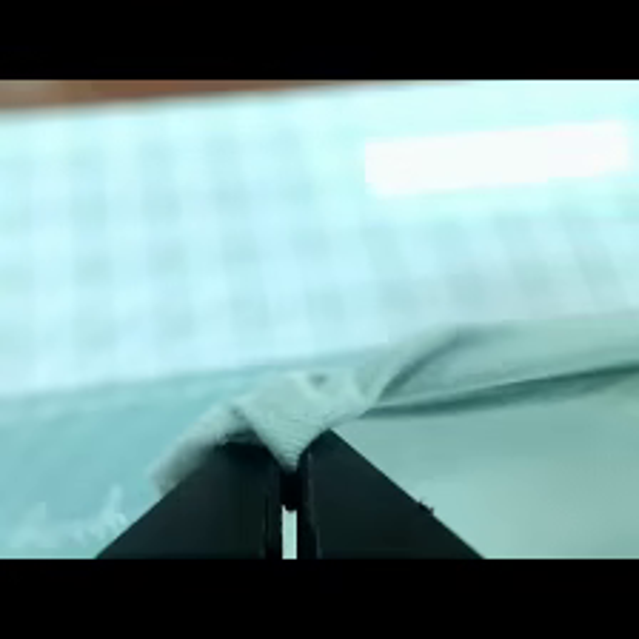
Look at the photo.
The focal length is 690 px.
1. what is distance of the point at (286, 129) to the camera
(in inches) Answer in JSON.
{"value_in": 32.4}
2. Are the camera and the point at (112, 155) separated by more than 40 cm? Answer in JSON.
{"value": true}
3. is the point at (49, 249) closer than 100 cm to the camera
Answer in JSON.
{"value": true}
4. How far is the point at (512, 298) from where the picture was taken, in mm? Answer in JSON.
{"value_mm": 740}
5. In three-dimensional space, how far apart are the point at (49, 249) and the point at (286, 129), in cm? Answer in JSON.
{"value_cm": 31.0}
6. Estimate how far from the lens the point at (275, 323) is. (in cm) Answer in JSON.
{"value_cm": 70.3}
